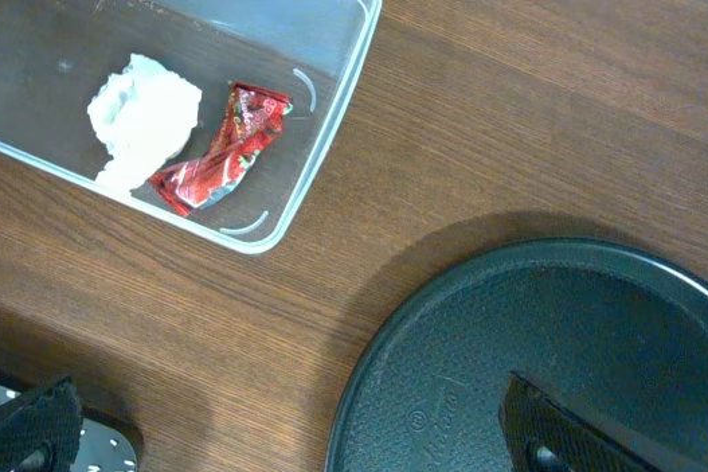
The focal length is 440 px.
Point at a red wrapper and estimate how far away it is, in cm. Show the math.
Location: (192, 183)
Edges: (171, 207), (274, 92)
Span in the image = √((274 − 171)² + (207 − 92)²) = 154 px
Actual span ≈ 11.2 cm
Depth = focal length × actual span ÷ span in the image = 440 × 11.2 ÷ 154 = 32.0 cm
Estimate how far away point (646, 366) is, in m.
0.32
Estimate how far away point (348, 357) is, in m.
0.32
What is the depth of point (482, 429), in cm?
30.8
